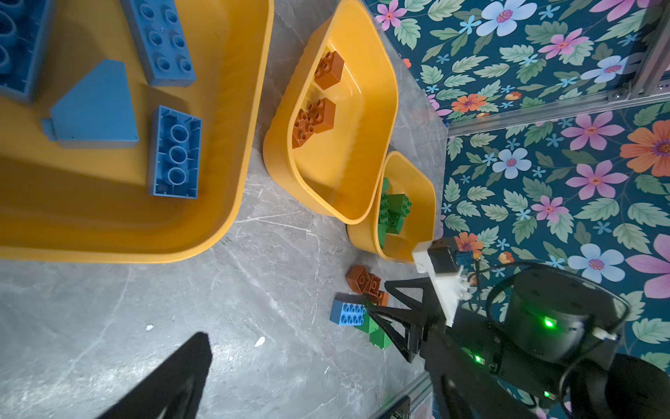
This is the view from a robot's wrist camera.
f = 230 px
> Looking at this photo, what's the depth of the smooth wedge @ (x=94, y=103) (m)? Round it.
0.14 meters
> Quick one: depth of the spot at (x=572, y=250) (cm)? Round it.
59 centimeters
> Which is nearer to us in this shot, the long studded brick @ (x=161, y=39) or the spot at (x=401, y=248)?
The long studded brick @ (x=161, y=39)
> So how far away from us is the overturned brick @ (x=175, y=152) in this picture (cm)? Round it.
19 centimeters
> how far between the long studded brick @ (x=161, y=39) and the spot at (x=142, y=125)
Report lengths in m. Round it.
0.06 meters
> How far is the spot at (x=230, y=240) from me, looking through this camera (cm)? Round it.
25 centimeters
